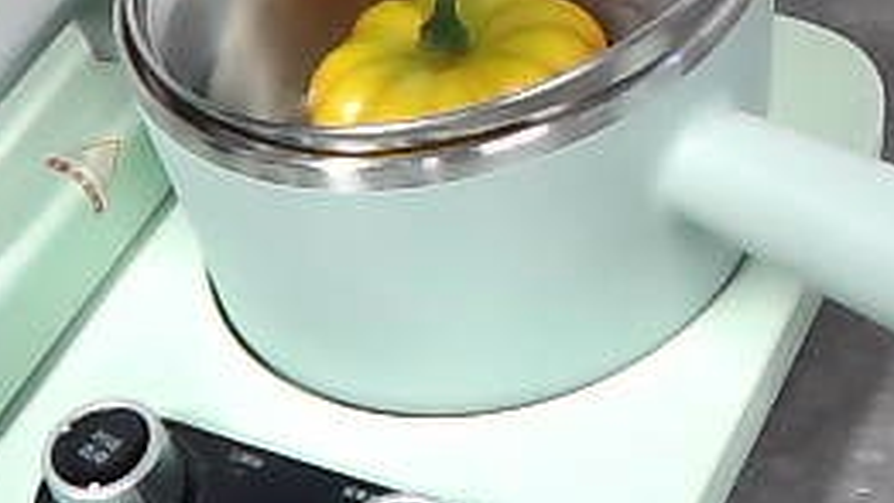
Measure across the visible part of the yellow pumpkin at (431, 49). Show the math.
Real size ~ 7.1 cm
Edges: (311, 84), (581, 7)
Size in the image = sqrt((581 - 311)**2 + (84 - 7)**2) = 281 px
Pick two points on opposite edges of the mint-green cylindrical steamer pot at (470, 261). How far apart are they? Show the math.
Real size ~ 14.2 cm
Edges: (258, 353), (768, 33)
Size in the image = sqrt((768 - 258)**2 + (353 - 33)**2) = 602 px
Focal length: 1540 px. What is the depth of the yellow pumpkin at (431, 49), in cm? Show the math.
Depth = focal length * real size / size in the image = 1540 * 7.1 / 281 = 38.9 cm
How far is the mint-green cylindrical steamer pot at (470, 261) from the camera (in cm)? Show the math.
Depth = focal length * real size / size in the image = 1540 * 14.2 / 602 = 36.3 cm
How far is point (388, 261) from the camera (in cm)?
34.7
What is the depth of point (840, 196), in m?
0.316
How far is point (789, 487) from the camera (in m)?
0.415
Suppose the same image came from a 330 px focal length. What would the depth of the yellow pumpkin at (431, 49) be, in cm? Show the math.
Depth = focal length * real size / size in the image = 330 * 7.1 / 281 = 8.3 cm
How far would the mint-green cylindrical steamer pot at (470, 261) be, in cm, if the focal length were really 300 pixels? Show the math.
Depth = focal length * real size / size in the image = 300 * 14.2 / 602 = 7.1 cm
